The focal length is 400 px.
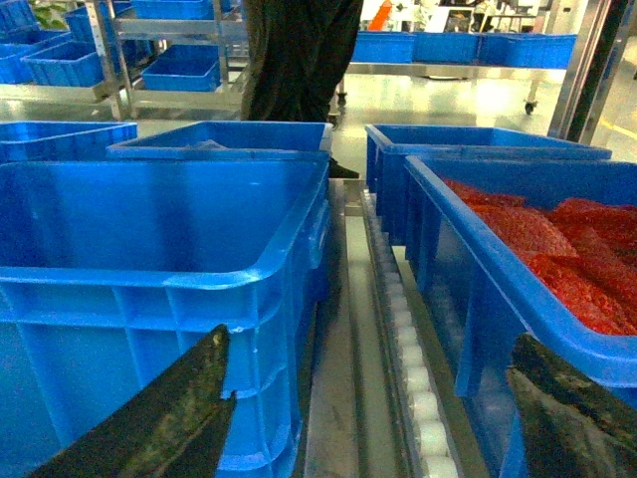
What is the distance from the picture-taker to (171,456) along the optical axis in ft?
0.221

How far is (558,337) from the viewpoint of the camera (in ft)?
0.577

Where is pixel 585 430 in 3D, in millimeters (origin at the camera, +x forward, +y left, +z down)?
(70, -46, 32)

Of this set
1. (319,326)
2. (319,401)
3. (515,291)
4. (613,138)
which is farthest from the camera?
(613,138)

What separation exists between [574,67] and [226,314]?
2.975 ft

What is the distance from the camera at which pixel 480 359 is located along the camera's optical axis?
31.3 cm

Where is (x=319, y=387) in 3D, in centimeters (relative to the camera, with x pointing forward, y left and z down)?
(37.6, 0.6, 13.3)

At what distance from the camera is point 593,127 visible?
81.9 cm

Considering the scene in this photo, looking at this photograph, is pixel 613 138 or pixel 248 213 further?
pixel 613 138

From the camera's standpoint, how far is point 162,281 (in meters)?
0.188

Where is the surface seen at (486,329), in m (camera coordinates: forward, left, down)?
(0.298, -0.120, 0.062)

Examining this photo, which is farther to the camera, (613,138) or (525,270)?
(613,138)

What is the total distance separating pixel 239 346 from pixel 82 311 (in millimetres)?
84

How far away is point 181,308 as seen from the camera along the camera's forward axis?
200 mm

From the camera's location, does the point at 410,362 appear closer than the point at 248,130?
Yes

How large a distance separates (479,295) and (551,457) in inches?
9.39

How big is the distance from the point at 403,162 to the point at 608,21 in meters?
0.507

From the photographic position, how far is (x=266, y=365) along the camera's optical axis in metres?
0.230

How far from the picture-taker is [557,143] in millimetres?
750

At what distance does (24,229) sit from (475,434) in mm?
595

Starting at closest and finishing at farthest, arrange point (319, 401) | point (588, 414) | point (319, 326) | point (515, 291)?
point (588, 414) < point (515, 291) < point (319, 401) < point (319, 326)

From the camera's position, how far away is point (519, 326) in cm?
24.3
